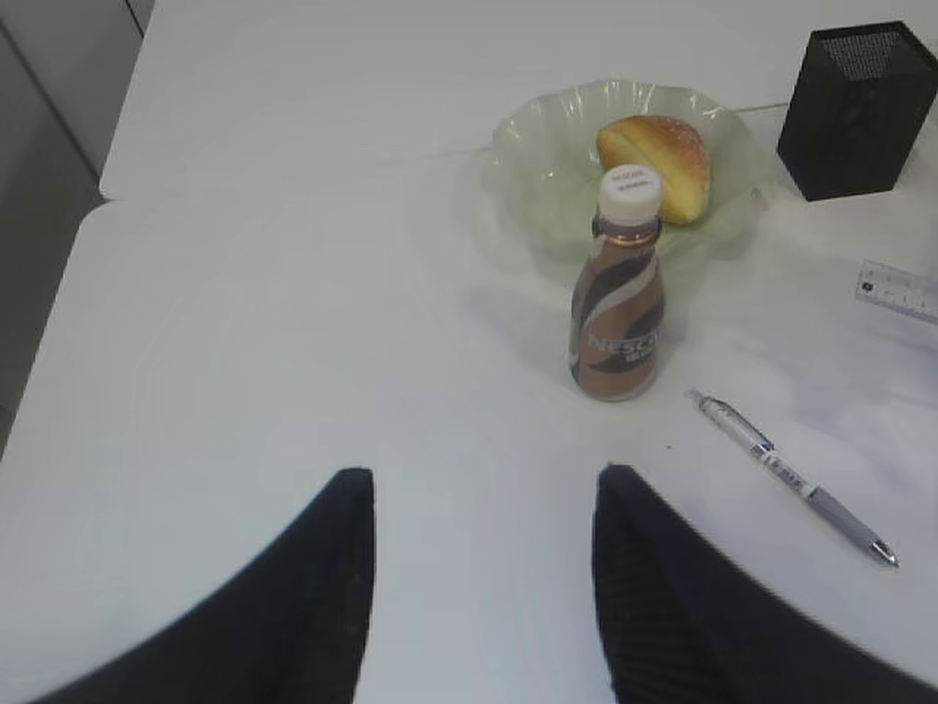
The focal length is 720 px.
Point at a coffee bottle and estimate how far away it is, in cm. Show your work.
Pixel: (617, 316)
Edges: (578, 280), (663, 286)
Apparent size = sqrt((663 - 578)^2 + (286 - 280)^2) = 85 px
Real size ≈ 4.8 cm
Depth = focal length * real size / apparent size = 720 * 4.8 / 85 = 40.7 cm
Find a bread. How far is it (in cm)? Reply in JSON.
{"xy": [657, 154], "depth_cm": 55.1}
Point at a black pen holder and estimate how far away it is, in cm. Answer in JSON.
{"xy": [866, 104], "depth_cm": 51.6}
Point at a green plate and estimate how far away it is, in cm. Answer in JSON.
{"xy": [543, 176], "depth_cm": 61.3}
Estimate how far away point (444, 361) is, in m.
0.513
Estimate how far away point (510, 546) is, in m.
0.421
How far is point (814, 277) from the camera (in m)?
0.532
